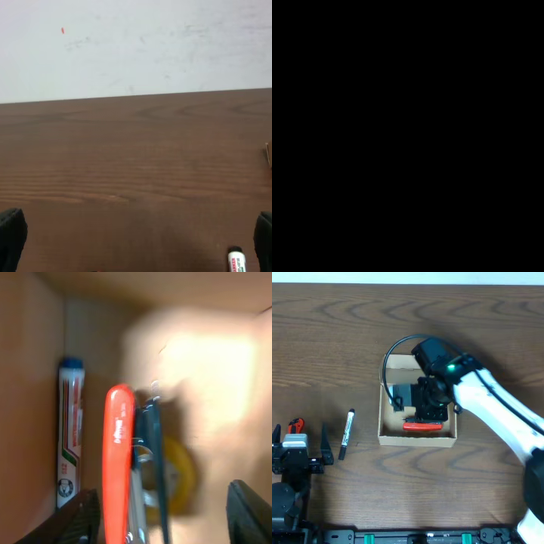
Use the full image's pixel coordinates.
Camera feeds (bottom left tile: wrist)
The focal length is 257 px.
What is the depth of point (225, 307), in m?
0.16
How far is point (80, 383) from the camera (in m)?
0.17
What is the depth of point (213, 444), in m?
0.19
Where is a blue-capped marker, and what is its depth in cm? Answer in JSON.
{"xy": [69, 441], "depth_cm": 16.8}
